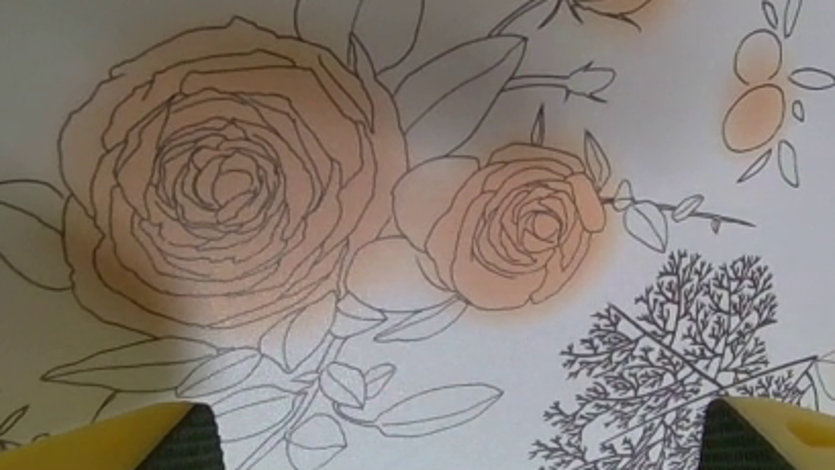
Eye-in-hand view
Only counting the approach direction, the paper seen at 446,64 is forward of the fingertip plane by 25 mm.
